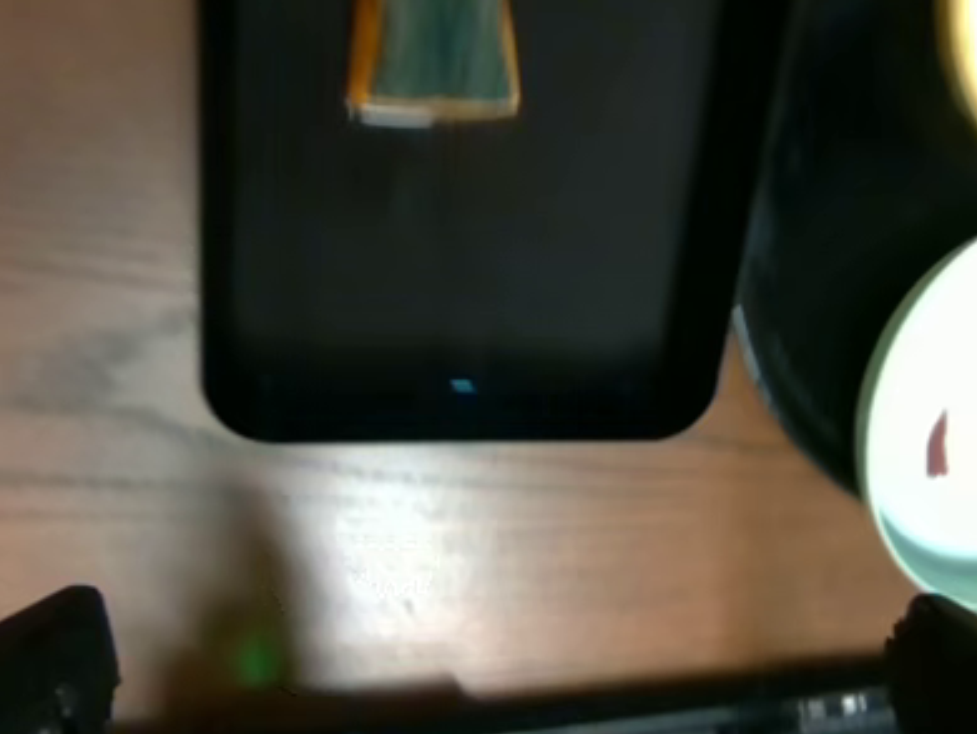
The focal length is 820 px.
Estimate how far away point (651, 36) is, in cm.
29.3
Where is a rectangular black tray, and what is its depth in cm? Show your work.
Location: (473, 272)
Opposite edges: (202, 165), (757, 165)
Apparent span = 757 - 202 = 555 px
Physical span: about 19.2 cm
Depth = focal length * physical span / apparent span = 820 * 19.2 / 555 = 28.4 cm
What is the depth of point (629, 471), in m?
0.36
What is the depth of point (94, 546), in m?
0.31
